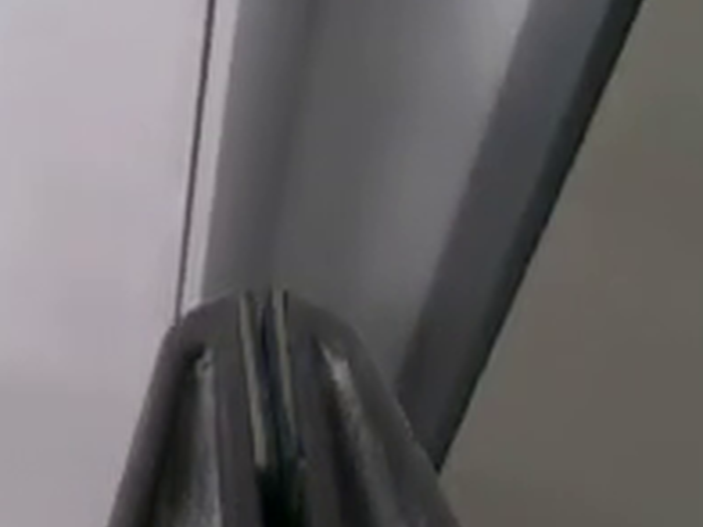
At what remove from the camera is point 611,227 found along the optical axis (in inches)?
27.47

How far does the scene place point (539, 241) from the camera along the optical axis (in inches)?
28.13

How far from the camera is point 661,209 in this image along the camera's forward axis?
68.4cm

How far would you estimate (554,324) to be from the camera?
2.530 ft
